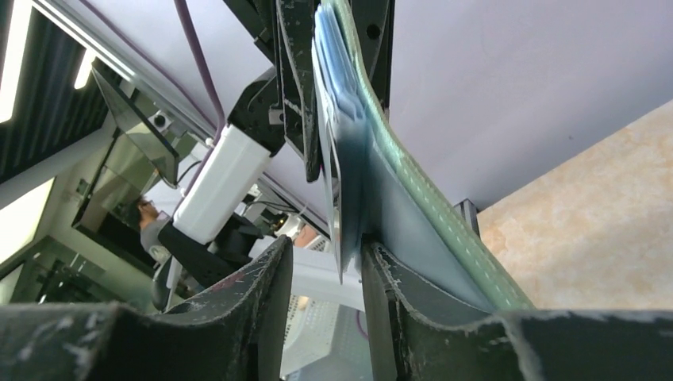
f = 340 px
### What depth would a depth sensor at the camera report for pixel (590, 32) in cm?
50

### What depth would a depth sensor at the camera report for pixel (121, 175) in cm?
427

### What depth would a depth sensor at the camera report for pixel (473, 217) in cm?
66

### What depth would a depth sensor at the camera report for pixel (510, 130) in cm?
61

### What depth would a depth sensor at the camera report for pixel (118, 153) in cm?
421

